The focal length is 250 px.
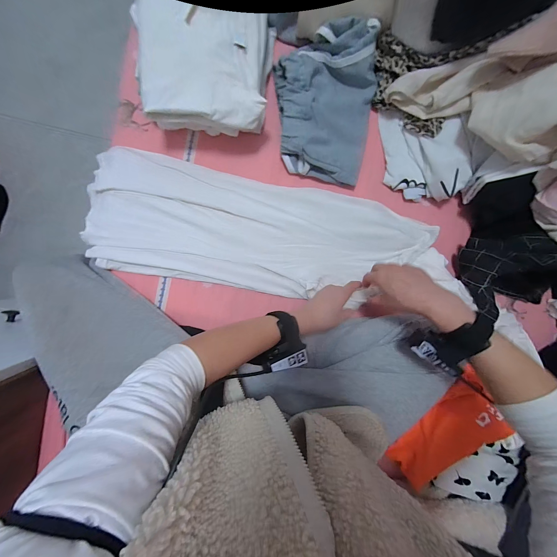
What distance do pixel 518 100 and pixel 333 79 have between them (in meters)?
0.302

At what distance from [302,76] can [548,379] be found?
0.575 meters

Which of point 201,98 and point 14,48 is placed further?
point 14,48

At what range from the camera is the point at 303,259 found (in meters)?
0.496

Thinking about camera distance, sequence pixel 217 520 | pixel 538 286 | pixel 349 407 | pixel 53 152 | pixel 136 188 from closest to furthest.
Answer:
pixel 217 520 → pixel 349 407 → pixel 136 188 → pixel 538 286 → pixel 53 152

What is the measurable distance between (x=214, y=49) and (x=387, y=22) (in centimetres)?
31.0

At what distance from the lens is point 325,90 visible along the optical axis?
1.561 feet

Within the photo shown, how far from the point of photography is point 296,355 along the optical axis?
38.3cm

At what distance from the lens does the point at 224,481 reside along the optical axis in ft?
0.652

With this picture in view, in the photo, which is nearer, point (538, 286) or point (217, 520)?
point (217, 520)

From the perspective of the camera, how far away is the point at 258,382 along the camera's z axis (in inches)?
15.75

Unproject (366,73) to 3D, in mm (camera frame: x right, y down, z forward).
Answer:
(164, -383, 473)

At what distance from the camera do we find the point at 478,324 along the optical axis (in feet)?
0.986

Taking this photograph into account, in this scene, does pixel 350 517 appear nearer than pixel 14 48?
Yes

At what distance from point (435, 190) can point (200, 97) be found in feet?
1.504

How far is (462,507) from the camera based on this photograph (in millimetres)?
486

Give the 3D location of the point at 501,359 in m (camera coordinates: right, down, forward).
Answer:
(0.255, 0.093, 0.288)

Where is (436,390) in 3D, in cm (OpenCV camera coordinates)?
(26.3, 18.8, 41.7)

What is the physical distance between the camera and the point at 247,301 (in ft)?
1.690

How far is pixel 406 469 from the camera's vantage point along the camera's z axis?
1.629 ft

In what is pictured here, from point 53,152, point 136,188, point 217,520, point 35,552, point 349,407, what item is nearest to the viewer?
point 35,552

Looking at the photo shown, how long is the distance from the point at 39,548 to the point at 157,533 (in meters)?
0.058

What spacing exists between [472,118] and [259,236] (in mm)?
404
